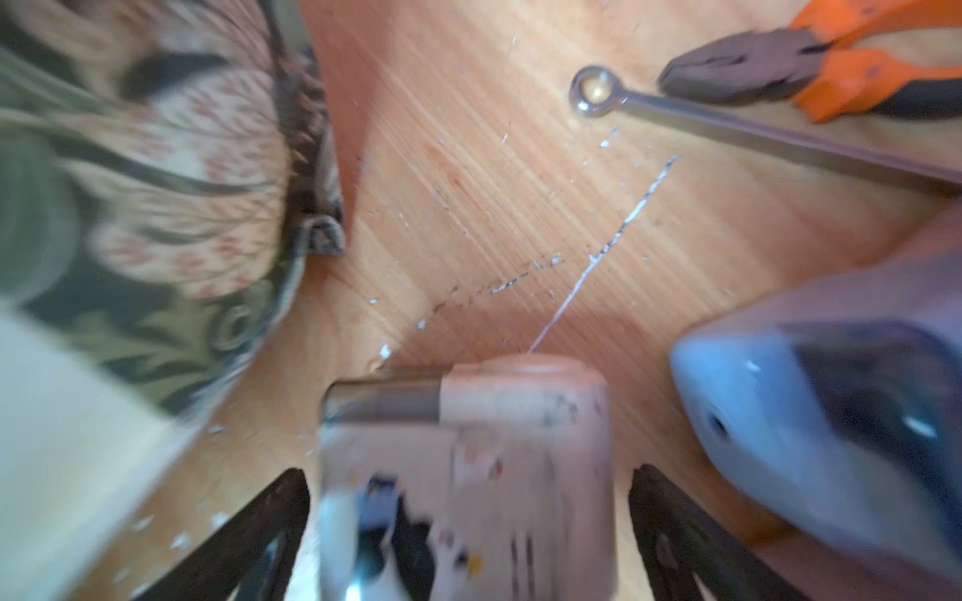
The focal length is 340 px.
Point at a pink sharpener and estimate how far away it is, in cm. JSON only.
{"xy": [520, 416], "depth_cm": 9.0}
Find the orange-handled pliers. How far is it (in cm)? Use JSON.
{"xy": [860, 78], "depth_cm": 12.8}
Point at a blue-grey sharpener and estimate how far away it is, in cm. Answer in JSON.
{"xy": [807, 442], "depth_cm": 8.6}
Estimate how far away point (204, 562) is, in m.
0.063
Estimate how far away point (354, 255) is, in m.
0.151
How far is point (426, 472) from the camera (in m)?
0.088
